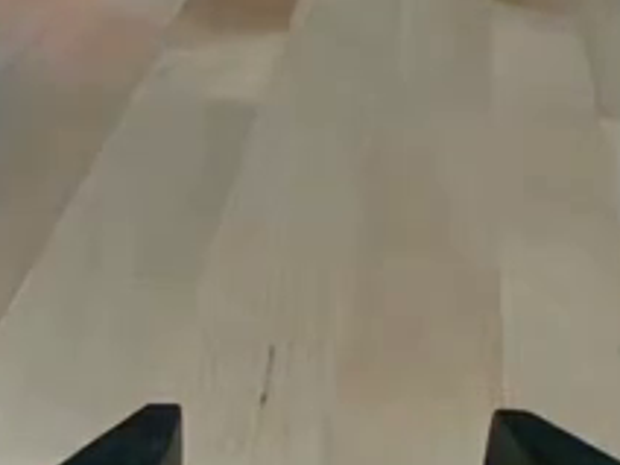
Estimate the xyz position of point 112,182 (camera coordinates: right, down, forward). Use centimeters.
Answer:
(-6.6, -1.6, 31.4)

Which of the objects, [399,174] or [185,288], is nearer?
[185,288]

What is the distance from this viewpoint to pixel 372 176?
34.7 cm

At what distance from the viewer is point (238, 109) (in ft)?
1.21

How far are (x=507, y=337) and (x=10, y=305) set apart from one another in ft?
0.48

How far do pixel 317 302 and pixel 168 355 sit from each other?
2.04 inches

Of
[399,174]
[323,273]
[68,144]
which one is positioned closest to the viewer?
[323,273]

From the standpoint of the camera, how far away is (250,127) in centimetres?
35.9

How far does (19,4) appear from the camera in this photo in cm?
40.3

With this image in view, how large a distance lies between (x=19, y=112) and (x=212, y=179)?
7.5 cm

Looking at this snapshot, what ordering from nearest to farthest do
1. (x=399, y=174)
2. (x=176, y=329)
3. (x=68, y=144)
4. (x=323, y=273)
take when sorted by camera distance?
1. (x=176, y=329)
2. (x=323, y=273)
3. (x=68, y=144)
4. (x=399, y=174)

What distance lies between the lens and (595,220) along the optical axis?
1.154ft

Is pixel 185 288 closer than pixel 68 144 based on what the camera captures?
Yes

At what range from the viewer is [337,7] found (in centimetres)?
46.1

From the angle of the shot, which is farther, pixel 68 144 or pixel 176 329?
pixel 68 144

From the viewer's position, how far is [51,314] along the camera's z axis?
0.26 metres

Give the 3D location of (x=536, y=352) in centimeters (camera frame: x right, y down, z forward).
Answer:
(6.7, 3.6, 28.7)

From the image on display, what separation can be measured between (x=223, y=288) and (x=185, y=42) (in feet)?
0.52

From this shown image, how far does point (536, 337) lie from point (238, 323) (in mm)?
92

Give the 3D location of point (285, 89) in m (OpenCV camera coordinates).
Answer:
(-0.011, -0.057, 0.387)

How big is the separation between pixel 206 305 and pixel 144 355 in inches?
1.10

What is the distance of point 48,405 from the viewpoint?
0.23 meters

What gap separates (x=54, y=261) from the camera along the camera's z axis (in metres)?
0.28
